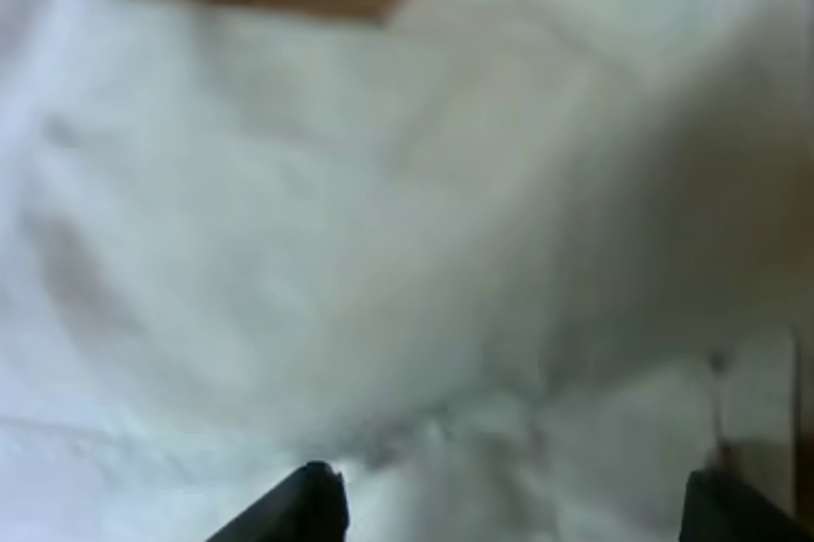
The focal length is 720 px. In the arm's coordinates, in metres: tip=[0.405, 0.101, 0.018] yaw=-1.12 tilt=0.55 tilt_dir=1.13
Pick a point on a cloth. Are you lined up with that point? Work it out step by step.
Cloth: at (232, 243)
Going straight down, the gripper lands at: (563, 455)
Error right in the picture ≈ -0.064 m
Error up in the picture ≈ 0.034 m
Picture right, in the arm's axes = (cos(yaw), sin(yaw)) = (cos(-1.12), sin(-1.12)) = (0.436, -0.900)
Picture up, in the arm's axes = (-sin(yaw), cos(yaw)) = (0.900, 0.436)
Move = error right × picture right + error up × picture up = -0.064 × (0.436, -0.900) + 0.034 × (0.900, 0.436) = (0.003, 0.072) m
Target = tip + move = (0.405, 0.101) + (0.003, 0.072) = (0.408, 0.173) m
Length of the move = √(0.003² + 0.072²) = 0.072 m
Lined up (within 0.02 m)? 0.072 ≥ 0.02, so no
